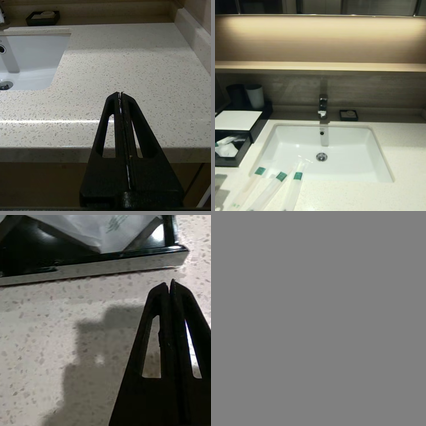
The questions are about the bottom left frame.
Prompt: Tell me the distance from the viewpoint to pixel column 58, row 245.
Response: ~22.7 cm

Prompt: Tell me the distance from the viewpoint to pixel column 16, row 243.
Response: ~23.4 cm

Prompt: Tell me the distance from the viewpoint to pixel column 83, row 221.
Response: ~19.9 cm

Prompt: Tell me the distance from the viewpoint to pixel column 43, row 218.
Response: ~19.9 cm

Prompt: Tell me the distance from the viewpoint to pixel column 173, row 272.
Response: ~21.6 cm

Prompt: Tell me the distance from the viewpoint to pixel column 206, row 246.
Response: ~21.4 cm

